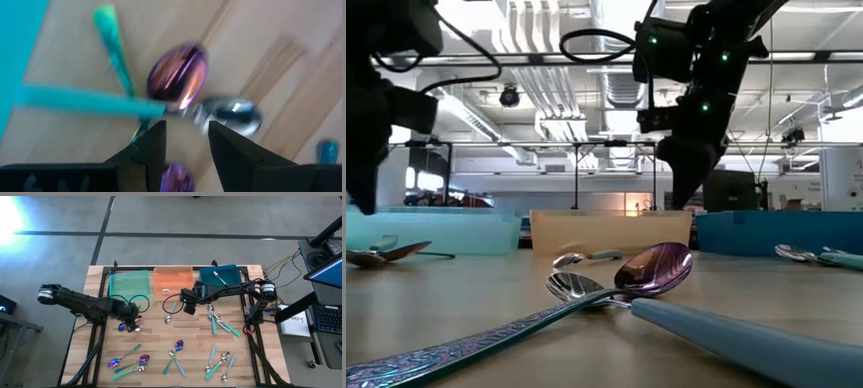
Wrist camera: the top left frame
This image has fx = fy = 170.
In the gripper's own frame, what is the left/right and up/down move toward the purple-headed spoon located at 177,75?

left 0.2 in / up 1.0 in

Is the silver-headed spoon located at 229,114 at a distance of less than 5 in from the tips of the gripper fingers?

yep

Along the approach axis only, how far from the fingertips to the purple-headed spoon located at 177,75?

1.7 in

